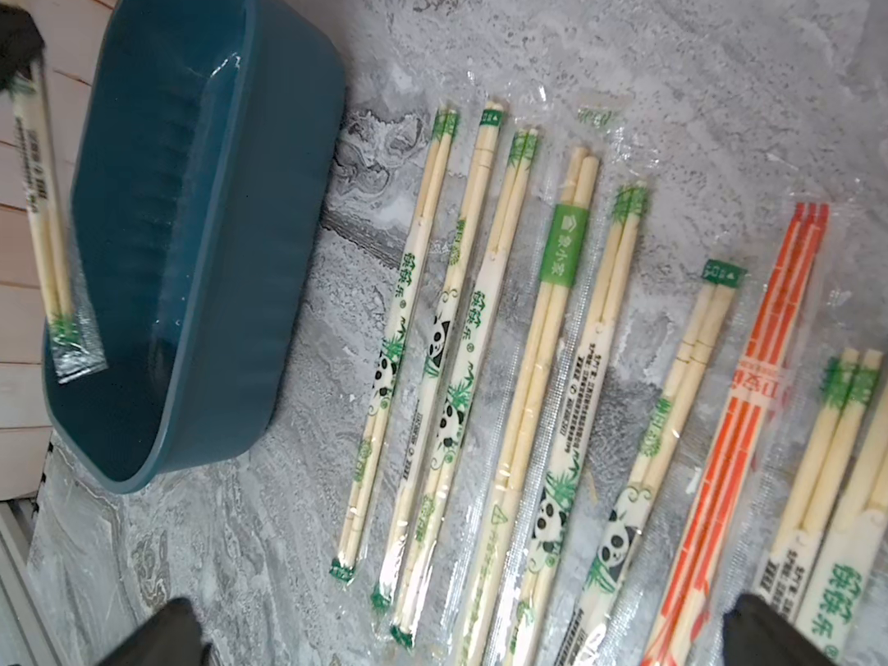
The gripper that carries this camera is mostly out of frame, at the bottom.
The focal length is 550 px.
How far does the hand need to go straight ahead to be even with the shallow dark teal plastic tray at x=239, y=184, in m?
approximately 0.176 metres
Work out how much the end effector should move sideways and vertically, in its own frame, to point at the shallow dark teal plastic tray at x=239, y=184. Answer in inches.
4.1 inches left, 1.1 inches up
